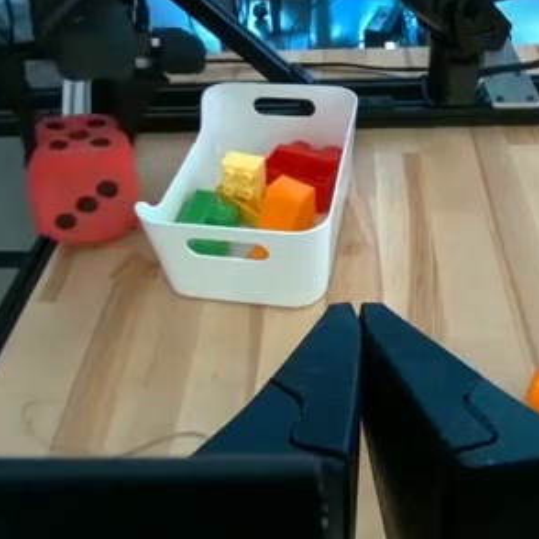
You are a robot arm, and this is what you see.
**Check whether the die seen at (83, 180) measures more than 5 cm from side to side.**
yes

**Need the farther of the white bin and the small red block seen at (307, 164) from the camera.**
small red block

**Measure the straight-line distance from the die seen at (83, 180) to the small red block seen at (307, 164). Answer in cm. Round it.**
18

